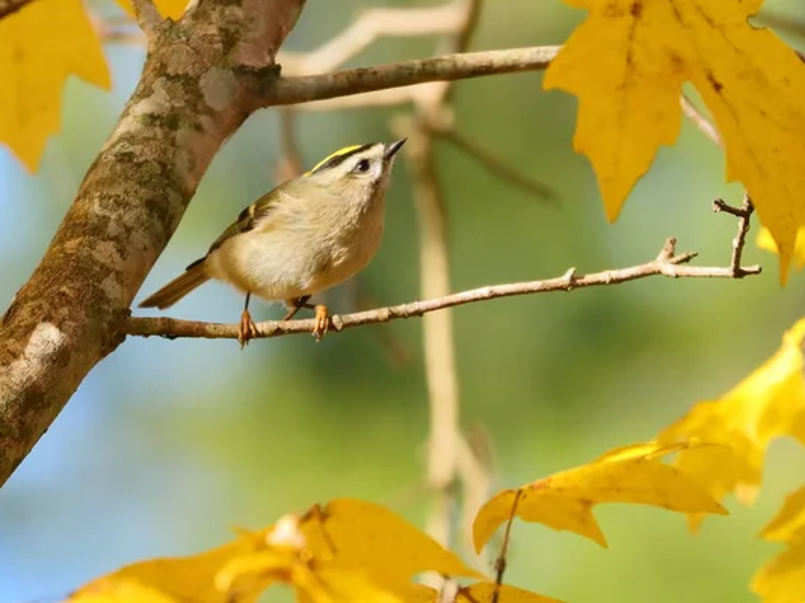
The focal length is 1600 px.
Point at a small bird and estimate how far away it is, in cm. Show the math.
Pixel: (299, 236)
Opposite edges: (139, 306), (405, 139)
Size in pixels = sqrt((405 - 139)^2 + (306 - 139)^2) = 314 px
Actual size ≈ 9.7 cm
Distance = focal length * actual size / size in pixels = 1600 * 9.7 / 314 = 49.4 cm
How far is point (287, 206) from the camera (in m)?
0.50
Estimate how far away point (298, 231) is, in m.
0.49
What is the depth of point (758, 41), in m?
0.33
